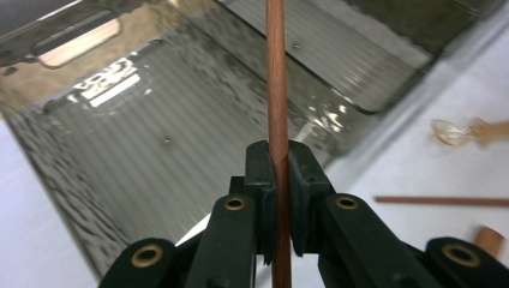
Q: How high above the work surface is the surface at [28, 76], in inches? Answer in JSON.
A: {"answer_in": 1.0}
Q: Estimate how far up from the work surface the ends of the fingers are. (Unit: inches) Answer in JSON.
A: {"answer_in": 4.6}
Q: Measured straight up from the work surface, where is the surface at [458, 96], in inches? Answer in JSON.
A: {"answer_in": 0.0}
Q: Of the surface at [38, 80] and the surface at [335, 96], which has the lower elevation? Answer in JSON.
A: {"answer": "surface at [38, 80]"}
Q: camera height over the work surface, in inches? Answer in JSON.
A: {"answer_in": 8.7}
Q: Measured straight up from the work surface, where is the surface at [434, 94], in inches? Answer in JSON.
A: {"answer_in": 0.0}
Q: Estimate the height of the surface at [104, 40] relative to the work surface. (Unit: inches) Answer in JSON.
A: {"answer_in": 0.9}
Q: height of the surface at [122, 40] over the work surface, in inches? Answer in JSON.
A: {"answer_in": 0.6}
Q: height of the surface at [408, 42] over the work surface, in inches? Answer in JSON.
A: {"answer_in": 1.0}
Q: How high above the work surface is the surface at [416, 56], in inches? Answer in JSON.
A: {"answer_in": 0.6}
